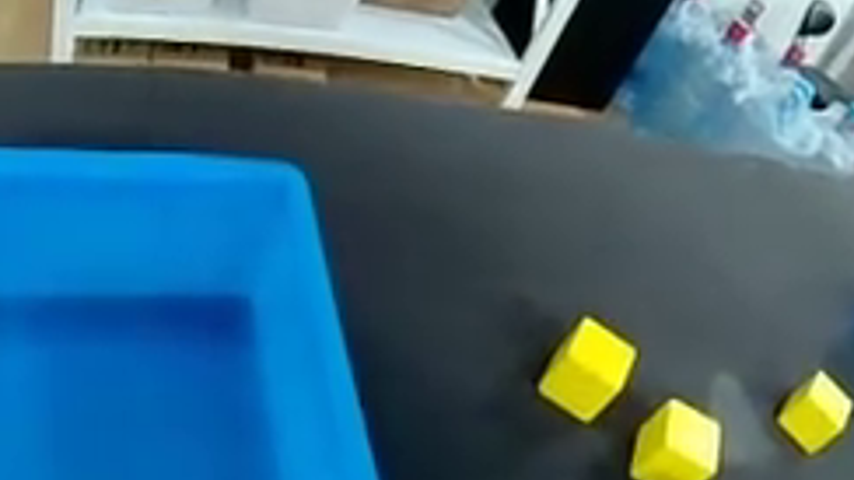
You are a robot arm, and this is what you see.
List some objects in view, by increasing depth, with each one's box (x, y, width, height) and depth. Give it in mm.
- yellow cube: [539, 319, 98, 105]; 329 mm
- yellow cube: [777, 371, 77, 84]; 382 mm
- white metal shelf: [74, 0, 448, 81]; 1711 mm

